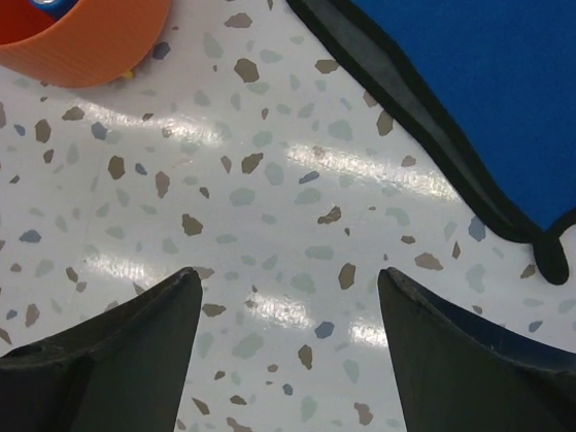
Estimate, in the real 3D scene, the distance from pixel <242, 290> to pixel <296, 128>. (Unit: metres) A rough figure will do. Just the number.

0.13

Depth of pixel <296, 128> from the viewer in metres? A rough figure will do. Just the number.

0.31

I'd like the distance from the camera to pixel <266, 350>. (Unit: metres) A rough figure will do. Just the number.

0.32

Can you tell how far pixel <242, 290> is from the camera in metres? A rough figure will do. Just the number.

0.32

Work out how far pixel <300, 24> is from the camera's viewpoint. (Unit: metres) A rough figure will do. Just the number.

0.31

From this vantage point, how far off is pixel <202, 386> in metres? A rough figure will do. Just the number.

0.33

I want to know how far pixel <442, 76> is from the camera. (Unit: metres) A rough figure will do. Just the number.

0.29

